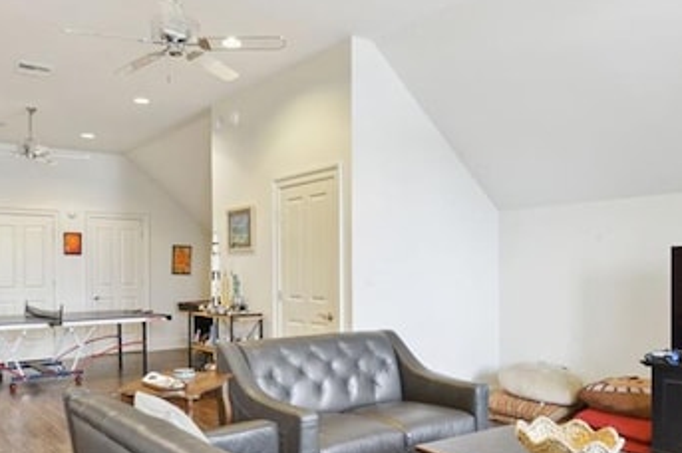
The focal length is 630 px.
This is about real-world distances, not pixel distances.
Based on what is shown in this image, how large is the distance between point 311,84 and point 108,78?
1935mm

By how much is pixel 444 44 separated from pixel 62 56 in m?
3.02

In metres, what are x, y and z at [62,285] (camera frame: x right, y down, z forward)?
(-4.03, 0.85, 8.82)

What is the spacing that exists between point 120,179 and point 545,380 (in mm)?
6922

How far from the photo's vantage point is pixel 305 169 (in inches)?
209

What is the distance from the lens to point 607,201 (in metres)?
5.17

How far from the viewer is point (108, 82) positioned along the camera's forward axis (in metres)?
5.88

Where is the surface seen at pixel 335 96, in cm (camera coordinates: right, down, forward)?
(-6, -100, 505)

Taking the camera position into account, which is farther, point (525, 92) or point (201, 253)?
point (201, 253)

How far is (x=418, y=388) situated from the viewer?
3.81 metres

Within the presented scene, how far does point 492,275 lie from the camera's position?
584 cm

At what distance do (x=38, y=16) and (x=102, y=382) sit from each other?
166 inches

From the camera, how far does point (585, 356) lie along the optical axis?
17.2 ft

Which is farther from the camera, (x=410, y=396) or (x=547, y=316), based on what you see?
(x=547, y=316)

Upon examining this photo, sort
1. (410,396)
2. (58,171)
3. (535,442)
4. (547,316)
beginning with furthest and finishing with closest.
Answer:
1. (58,171)
2. (547,316)
3. (410,396)
4. (535,442)

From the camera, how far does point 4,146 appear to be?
333 inches

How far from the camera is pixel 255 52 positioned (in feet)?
16.8

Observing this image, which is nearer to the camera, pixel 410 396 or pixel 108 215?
pixel 410 396

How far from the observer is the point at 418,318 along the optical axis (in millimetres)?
5194

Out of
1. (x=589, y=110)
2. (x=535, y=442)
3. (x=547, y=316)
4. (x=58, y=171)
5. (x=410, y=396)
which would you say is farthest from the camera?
(x=58, y=171)

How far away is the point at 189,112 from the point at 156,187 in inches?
120

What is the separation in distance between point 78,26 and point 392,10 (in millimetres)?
2216

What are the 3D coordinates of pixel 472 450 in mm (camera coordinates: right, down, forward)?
(544, 939, 2615)
